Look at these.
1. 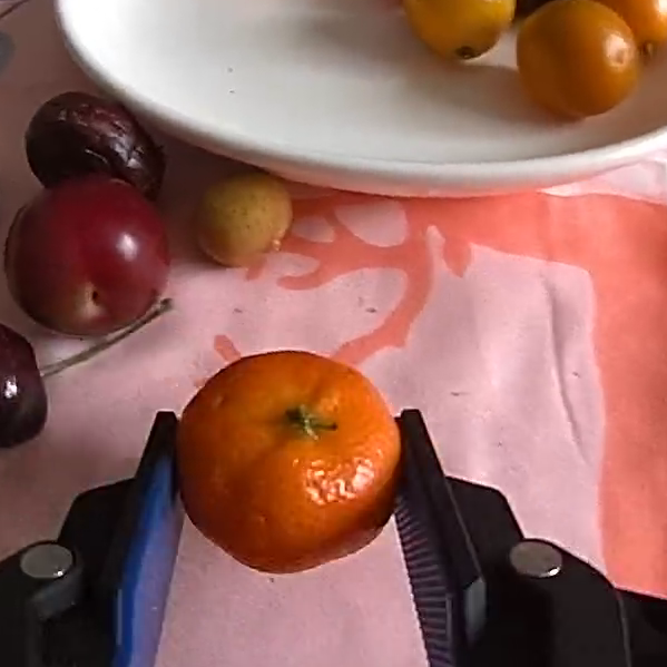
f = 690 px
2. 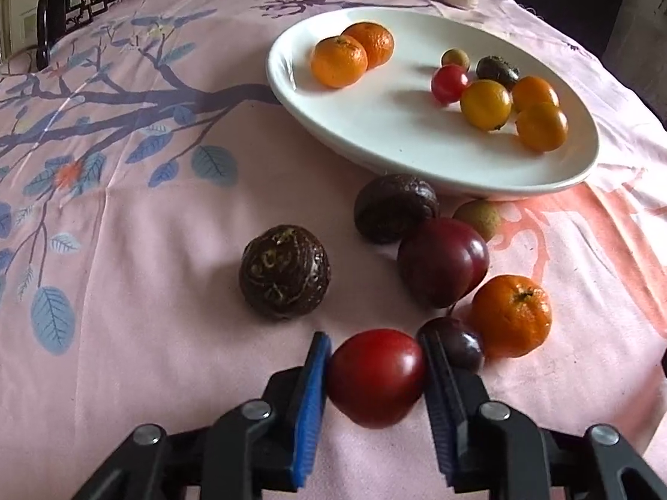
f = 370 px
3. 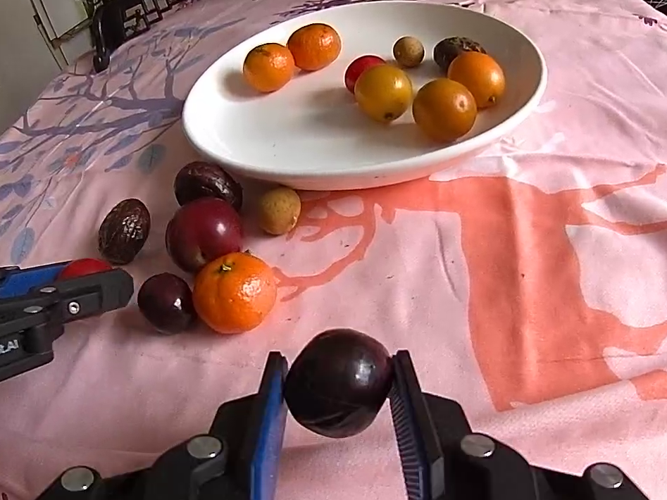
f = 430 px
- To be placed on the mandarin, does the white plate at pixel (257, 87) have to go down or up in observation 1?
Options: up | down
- down
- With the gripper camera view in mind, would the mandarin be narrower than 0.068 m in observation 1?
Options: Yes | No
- Yes
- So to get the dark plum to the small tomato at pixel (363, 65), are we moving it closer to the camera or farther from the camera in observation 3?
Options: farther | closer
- farther
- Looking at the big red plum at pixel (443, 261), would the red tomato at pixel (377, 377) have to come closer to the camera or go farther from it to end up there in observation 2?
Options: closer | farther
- farther
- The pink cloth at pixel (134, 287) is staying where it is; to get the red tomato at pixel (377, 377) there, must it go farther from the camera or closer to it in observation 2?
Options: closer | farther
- farther
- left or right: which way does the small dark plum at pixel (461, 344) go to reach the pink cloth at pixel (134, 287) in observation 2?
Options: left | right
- left
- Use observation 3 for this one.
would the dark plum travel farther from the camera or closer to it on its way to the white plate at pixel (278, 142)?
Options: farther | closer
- farther
